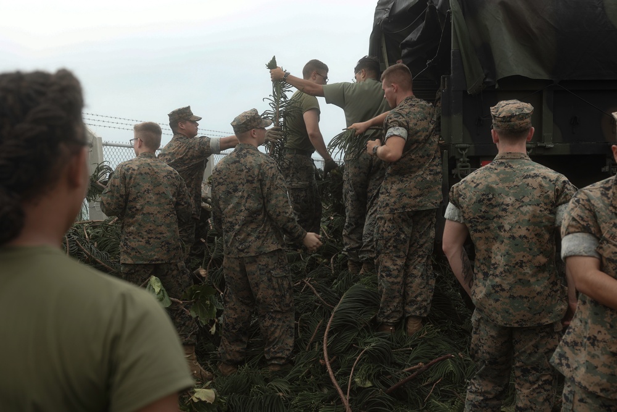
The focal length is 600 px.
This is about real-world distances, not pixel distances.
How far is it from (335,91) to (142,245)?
2.36 metres

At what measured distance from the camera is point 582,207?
7.16 feet

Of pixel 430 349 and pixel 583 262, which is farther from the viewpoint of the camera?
pixel 430 349

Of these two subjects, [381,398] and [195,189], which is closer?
[381,398]

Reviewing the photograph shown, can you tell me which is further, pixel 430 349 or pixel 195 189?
pixel 195 189

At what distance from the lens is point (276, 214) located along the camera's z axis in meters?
4.62

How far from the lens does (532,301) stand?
2973 mm

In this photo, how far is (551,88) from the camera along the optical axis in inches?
185

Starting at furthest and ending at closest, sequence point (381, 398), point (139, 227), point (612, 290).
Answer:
point (139, 227) > point (381, 398) > point (612, 290)

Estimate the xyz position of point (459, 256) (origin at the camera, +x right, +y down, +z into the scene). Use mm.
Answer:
(831, 278, 3285)

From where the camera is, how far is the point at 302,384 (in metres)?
4.32

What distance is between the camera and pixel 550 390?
3.05 metres

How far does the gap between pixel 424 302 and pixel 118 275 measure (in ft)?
8.62

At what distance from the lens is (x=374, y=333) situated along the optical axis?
15.5ft

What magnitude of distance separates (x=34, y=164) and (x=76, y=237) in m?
4.66

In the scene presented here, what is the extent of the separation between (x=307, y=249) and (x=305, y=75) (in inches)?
74.6

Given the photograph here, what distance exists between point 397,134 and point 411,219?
0.72 meters

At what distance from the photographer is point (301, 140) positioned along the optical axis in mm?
6426

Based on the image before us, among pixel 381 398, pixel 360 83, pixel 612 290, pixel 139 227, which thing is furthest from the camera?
pixel 360 83

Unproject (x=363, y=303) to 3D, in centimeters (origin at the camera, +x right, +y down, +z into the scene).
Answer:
(46, 81, 500)

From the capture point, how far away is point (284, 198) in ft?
15.3

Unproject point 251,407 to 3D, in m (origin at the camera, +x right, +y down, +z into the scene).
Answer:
(-0.38, 1.33, 3.95)

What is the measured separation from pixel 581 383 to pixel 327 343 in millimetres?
2614
